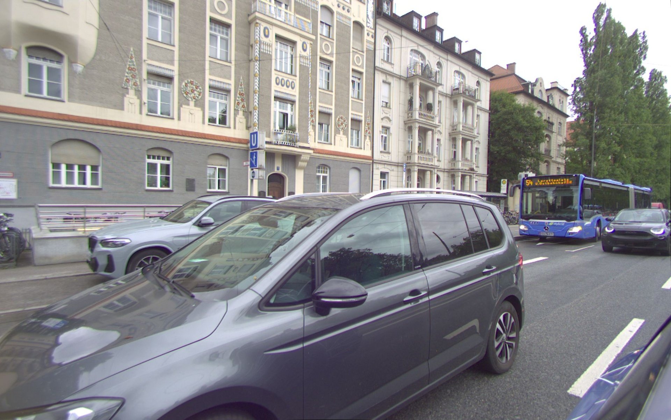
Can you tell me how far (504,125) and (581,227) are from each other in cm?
2988

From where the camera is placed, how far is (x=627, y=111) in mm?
45443

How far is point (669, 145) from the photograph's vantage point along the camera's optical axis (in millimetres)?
66447

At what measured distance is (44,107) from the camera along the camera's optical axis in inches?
597

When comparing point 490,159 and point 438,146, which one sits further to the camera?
point 490,159

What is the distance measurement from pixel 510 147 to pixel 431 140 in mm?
12608

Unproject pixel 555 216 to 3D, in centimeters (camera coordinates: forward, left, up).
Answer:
(1487, -962, -45)

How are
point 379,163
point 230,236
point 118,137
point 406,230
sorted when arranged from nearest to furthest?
point 230,236 < point 406,230 < point 118,137 < point 379,163

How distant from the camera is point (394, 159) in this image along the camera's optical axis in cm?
3071

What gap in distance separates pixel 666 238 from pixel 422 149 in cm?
2150

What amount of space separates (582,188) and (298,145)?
15.4 m

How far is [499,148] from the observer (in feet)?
135

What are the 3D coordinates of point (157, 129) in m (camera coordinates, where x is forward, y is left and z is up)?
(17.97, 8.97, 3.83)

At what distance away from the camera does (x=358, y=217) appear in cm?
217

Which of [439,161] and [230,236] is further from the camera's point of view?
[439,161]

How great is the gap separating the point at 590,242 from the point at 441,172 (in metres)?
21.3

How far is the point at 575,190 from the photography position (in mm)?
14645

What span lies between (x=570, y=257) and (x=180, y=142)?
59.9 ft

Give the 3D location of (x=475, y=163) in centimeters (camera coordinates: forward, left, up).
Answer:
(3764, -1568, 437)

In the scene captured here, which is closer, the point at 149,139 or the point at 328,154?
the point at 149,139

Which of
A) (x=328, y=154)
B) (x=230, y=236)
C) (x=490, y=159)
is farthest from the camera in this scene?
(x=490, y=159)

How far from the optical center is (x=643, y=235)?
11.2 metres

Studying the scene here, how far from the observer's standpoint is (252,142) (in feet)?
48.3
